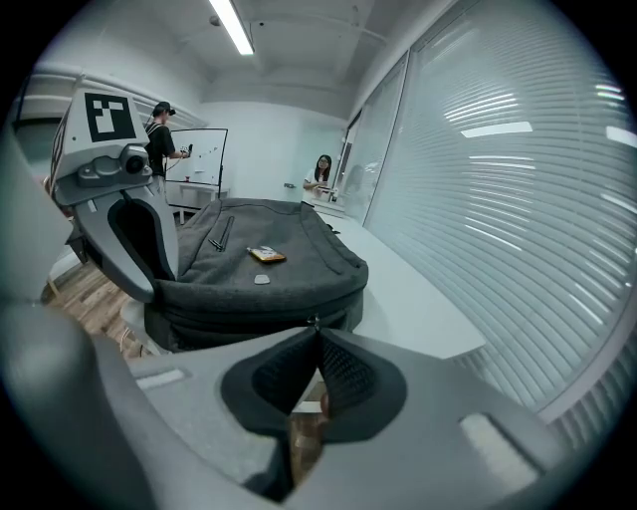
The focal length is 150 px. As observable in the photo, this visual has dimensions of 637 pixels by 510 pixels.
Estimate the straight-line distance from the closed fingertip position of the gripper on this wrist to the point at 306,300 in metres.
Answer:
0.020

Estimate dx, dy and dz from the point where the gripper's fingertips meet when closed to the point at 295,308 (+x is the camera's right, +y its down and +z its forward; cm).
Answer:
(-1.3, -1.0, 0.7)

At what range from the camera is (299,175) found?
8.633 ft

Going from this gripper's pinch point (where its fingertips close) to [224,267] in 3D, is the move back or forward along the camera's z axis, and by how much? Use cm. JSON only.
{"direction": "forward", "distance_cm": 7.2}

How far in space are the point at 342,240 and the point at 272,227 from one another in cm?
29.9

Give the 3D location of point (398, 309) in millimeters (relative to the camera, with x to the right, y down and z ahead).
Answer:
(147, 104, 254)

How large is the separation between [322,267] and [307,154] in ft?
9.603

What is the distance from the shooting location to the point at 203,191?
2.304 metres

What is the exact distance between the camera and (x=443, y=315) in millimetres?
263

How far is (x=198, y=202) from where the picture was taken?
2375 mm

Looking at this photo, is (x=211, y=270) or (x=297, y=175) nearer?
(x=211, y=270)

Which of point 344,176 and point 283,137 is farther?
point 283,137

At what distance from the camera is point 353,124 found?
2.075 meters

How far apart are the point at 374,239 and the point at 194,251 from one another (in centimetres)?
71.5

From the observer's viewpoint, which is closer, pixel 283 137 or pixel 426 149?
pixel 426 149

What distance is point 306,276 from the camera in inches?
8.24

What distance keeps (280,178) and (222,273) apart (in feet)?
9.601

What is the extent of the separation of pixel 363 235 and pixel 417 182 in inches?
13.92

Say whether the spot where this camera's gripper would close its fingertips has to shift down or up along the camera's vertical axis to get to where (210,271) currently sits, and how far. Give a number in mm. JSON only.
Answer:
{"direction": "up", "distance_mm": 31}

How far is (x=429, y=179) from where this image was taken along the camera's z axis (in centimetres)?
47.9

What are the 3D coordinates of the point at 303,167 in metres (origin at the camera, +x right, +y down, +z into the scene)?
(-0.324, -1.611, 2.579)

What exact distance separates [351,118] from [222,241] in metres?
3.058

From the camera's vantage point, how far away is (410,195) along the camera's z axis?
585 millimetres

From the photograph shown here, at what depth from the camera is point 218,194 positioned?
2150mm

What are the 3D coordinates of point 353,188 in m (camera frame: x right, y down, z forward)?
(0.329, -0.638, 1.386)

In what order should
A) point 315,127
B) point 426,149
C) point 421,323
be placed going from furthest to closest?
point 315,127
point 426,149
point 421,323

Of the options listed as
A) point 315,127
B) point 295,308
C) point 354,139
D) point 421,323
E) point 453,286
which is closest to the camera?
point 295,308
